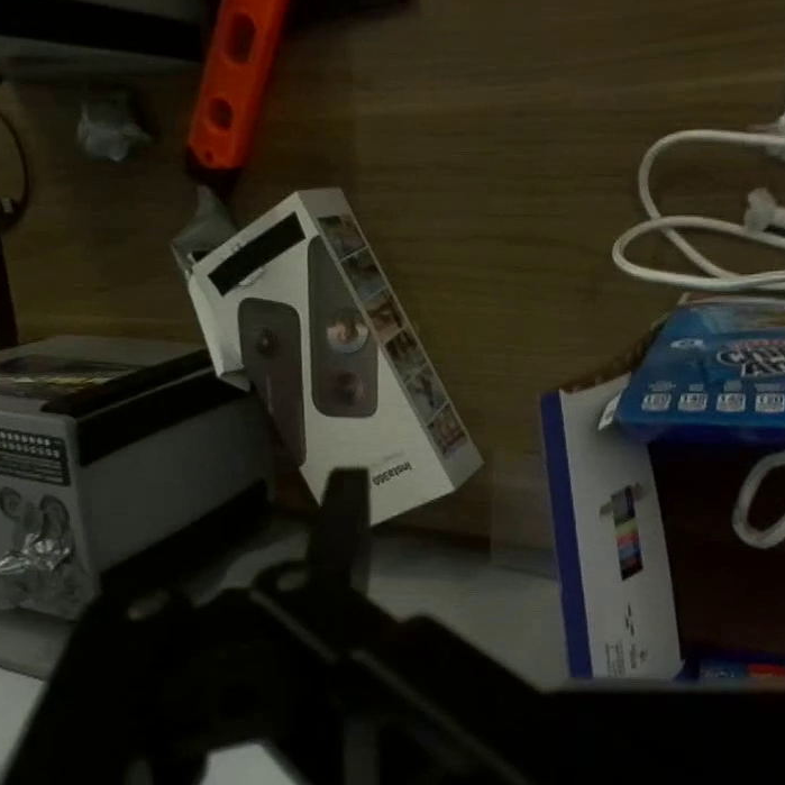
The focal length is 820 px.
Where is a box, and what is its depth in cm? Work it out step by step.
Location: (311, 339)
Opposite edges: (249, 225), (402, 511)
Apparent size = sqrt((402 - 249)**2 + (511 - 225)**2) = 324 px
True size ~ 23.0 cm
Distance from the camera = focal length * true size / apparent size = 820 * 23.0 / 324 = 58.2 cm
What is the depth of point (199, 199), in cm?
65.2
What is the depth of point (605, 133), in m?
0.524
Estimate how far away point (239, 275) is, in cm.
59.2
